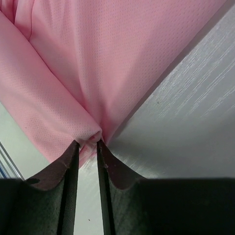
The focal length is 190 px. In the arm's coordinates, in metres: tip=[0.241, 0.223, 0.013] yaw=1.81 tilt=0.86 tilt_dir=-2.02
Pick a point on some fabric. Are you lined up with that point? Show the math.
Fabric: pixel (57, 88)
Spot straight below the gripper: (87, 144)
Offset right in the image ≈ -0.030 m
Offset up in the image ≈ 0.040 m
Image right, in the arm's axes = (cos(yaw), sin(yaw)) = (cos(1.81), sin(1.81)) = (-0.237, 0.972)
Image up, in the arm's axes = (-sin(yaw), cos(yaw)) = (-0.972, -0.237)
Move = offset right · image right + offset up · image up = -0.030 · (-0.237, 0.972) + 0.040 · (-0.972, -0.237) = (-0.032, -0.039) m
Goal = tip + move = (0.241, 0.223) + (-0.032, -0.039) = (0.209, 0.184) m
Length of the move = √((-0.032)² + (-0.039)²) = 0.050 m
Lined up (within 0.02 m)? 0.050 ≥ 0.02, so no
